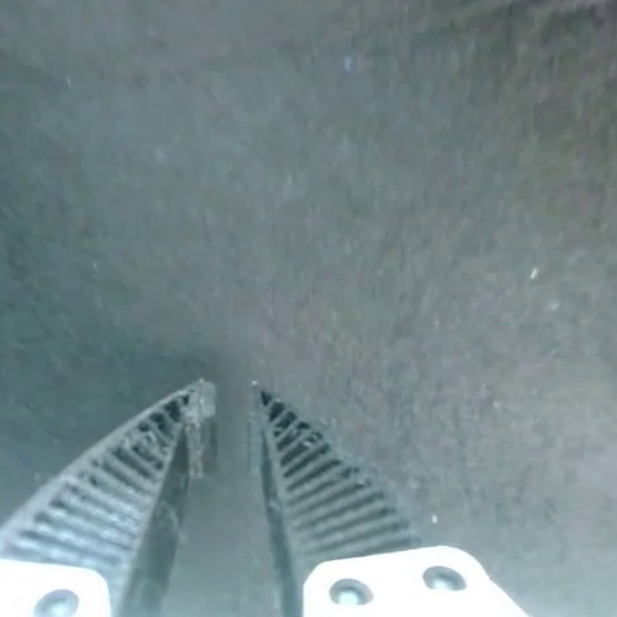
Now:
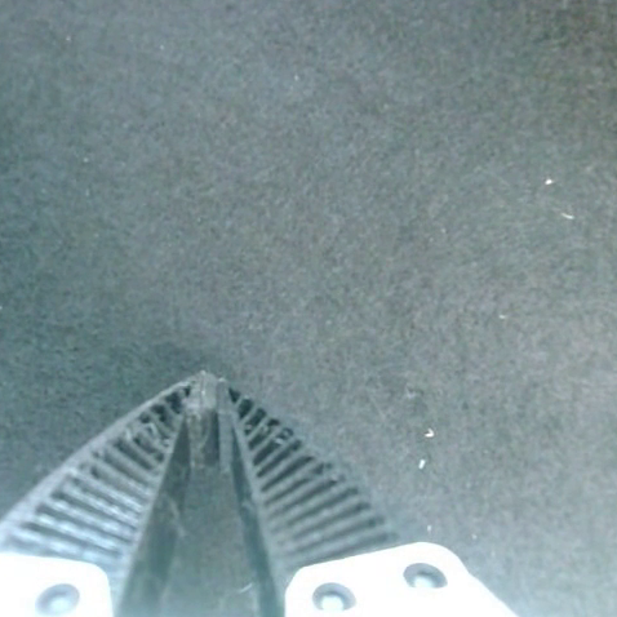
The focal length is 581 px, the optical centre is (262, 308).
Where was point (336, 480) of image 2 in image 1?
moved
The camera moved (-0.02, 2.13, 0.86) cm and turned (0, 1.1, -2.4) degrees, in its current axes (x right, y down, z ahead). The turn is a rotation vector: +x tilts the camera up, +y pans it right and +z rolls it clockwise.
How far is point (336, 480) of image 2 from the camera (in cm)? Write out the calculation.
In image 1: it moved, so can't triangulate
Estimated depth ~ 9.8 cm
